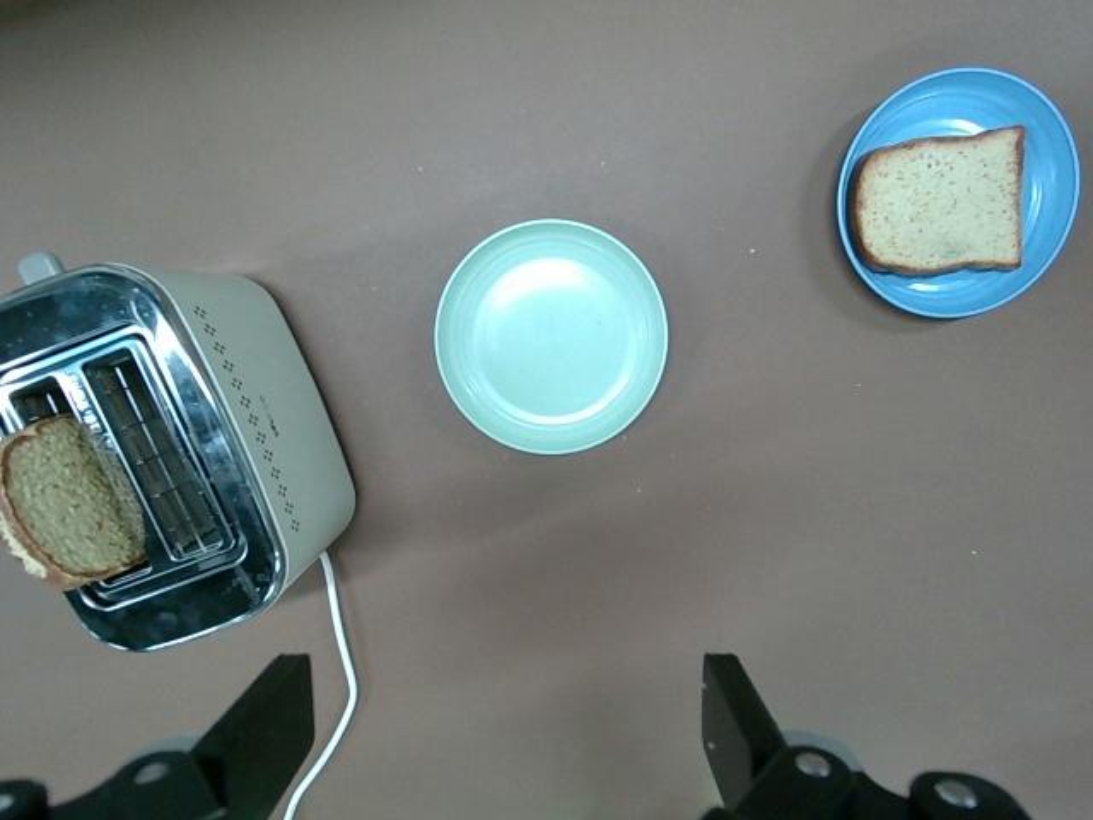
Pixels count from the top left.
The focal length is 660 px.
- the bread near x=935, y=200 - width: 139 millimetres.
